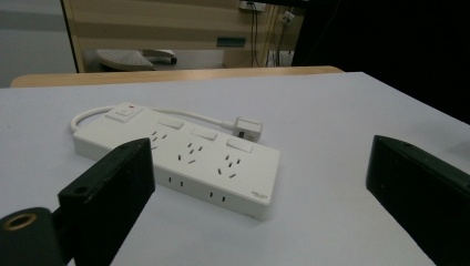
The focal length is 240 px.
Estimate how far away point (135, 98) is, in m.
0.374
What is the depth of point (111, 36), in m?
1.312
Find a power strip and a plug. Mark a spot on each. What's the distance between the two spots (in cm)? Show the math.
Power strip: at (217, 167), depth ~ 24.5 cm
Plug: at (247, 128), depth ~ 30.3 cm
Gap in the image plane ~ 5.3 cm
Depth gap = 30.3 - 24.5 = 5.8 cm
Distance = sqrt(gap in the image plane**2 + depth gap**2) = sqrt(5.3**2 + 5.8**2) = 7.9 cm
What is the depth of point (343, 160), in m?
0.333
